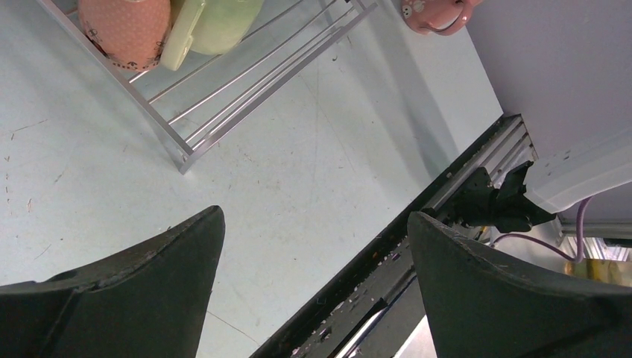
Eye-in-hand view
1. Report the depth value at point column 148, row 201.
Approx. 32.3 centimeters
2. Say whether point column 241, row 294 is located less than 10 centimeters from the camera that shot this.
No
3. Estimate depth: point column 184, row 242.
Approx. 10.6 centimeters
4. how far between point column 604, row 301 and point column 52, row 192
Approx. 36.7 centimeters
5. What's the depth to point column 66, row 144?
Approx. 29.3 centimeters
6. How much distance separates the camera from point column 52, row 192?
Approx. 28.4 centimeters
